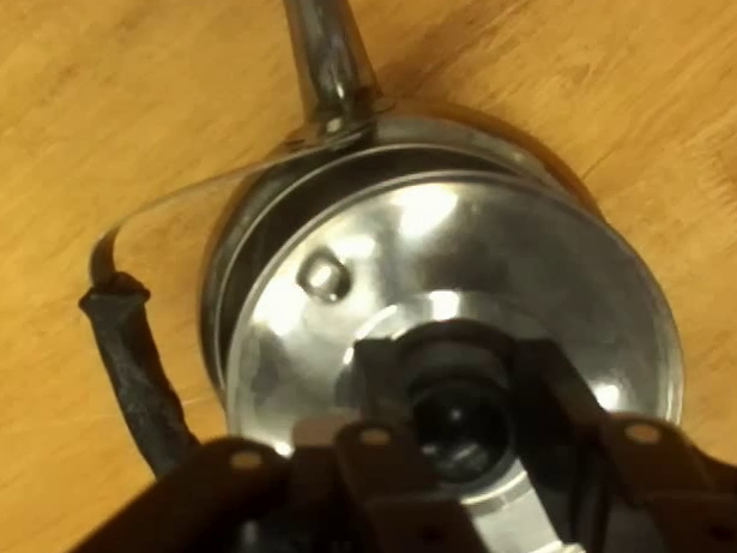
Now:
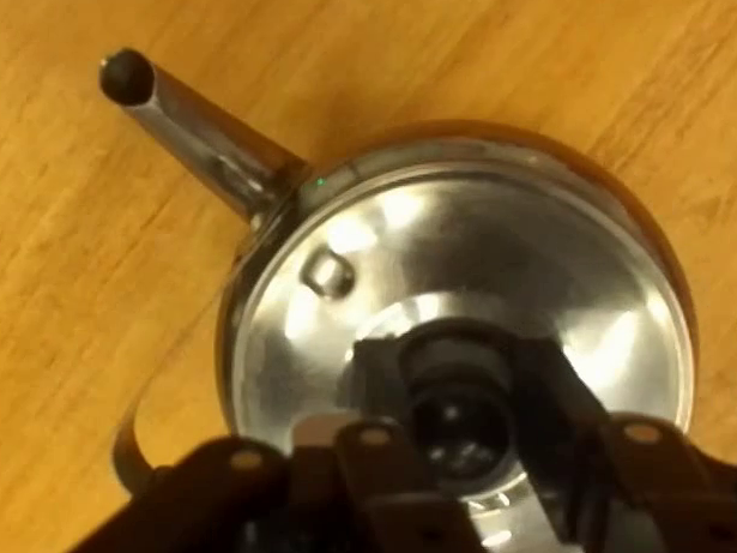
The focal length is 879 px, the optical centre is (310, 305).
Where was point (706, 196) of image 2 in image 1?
[578, 61]
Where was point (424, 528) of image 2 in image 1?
on the gripper
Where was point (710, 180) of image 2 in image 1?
[586, 46]
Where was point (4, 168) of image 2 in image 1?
out of view
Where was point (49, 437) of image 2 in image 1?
out of view
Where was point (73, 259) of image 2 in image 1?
out of view
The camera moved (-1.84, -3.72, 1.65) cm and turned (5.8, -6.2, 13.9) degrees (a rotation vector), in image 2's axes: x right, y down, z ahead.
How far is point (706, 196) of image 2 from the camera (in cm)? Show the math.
In image 1: (578, 61)
Lens distortion: small
Without the rotation = (578, 61) rotated by (-5.8, 6.2, -13.9) degrees = (619, 78)
Parallax in y = 78 - 196 = -118 px
Pixels from centre = 78 - 305 = -227 px
Depth = (focal length · move down - pixels from centre · move ahead) / parallax = (879 · (-3.72) - (-227) · 1.65) / (-118) = (-3269.88 - (-374.55)) / (-118) = -2895.33 / (-118) = 24.5 cm
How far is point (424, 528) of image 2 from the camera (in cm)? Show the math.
In image 1: it moves with the camera, so can't triangulate
Depth by eye ≈ 9.8 cm
